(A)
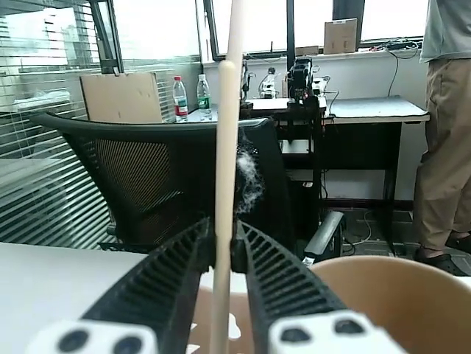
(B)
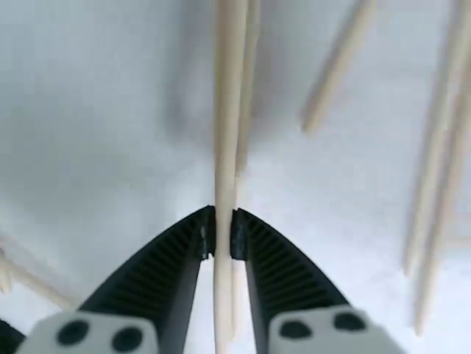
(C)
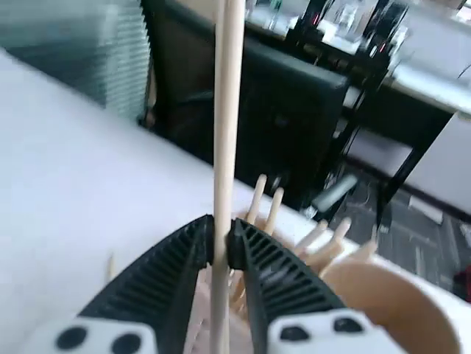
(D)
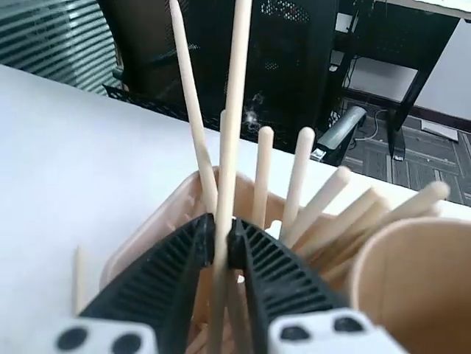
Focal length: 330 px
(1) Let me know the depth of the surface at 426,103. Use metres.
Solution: About 1.9 meters
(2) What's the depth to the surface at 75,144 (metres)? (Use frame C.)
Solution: About 0.5 meters
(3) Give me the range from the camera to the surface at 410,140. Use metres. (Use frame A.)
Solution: About 1.8 meters
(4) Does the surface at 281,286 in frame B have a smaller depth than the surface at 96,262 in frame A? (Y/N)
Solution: Y
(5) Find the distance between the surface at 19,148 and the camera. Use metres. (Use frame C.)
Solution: About 0.5 meters
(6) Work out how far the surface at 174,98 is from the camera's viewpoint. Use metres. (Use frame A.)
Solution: About 1.6 meters
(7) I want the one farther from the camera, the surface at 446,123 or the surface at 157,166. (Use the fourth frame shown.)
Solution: The surface at 446,123
